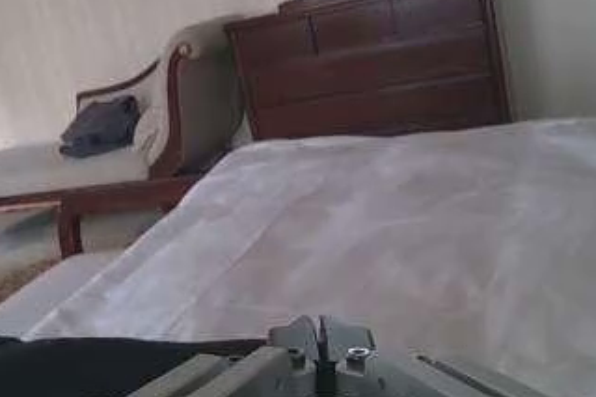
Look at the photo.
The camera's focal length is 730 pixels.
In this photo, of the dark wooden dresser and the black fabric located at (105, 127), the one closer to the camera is the dark wooden dresser.
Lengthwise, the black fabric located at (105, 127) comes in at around 0.41 m.
